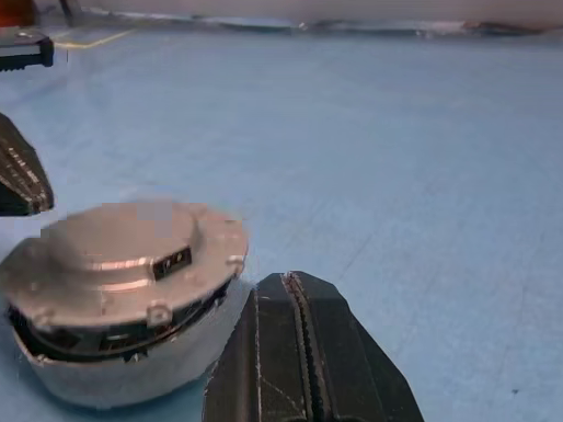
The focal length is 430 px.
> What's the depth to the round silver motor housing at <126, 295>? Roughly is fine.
That's 6 in.
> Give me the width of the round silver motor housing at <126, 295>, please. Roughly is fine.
4 in or so.
